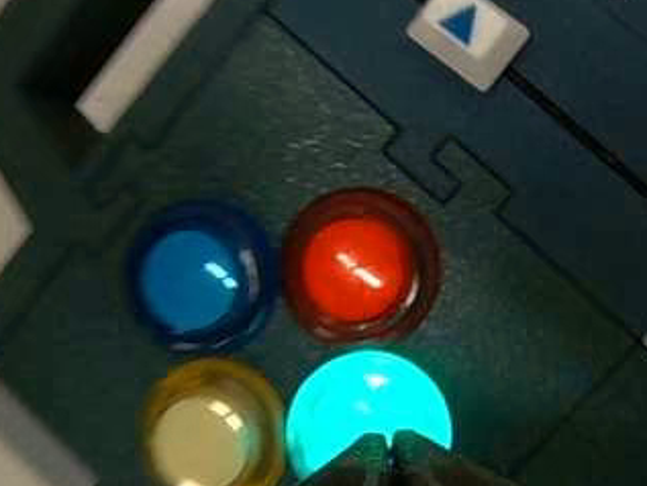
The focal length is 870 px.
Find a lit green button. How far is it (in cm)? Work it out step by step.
Location: (364, 403)
Endpoints: (287, 422), (439, 392)
Size in the image = √((439 - 287)² + (422 - 392)²) = 155 px
True size ≈ 3.1 cm
Distance from the camera = focal length × true size / size in the image = 870 × 3.1 / 155 = 17.4 cm
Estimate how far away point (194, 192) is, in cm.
17.9
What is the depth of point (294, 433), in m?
0.18
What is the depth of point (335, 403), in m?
0.17
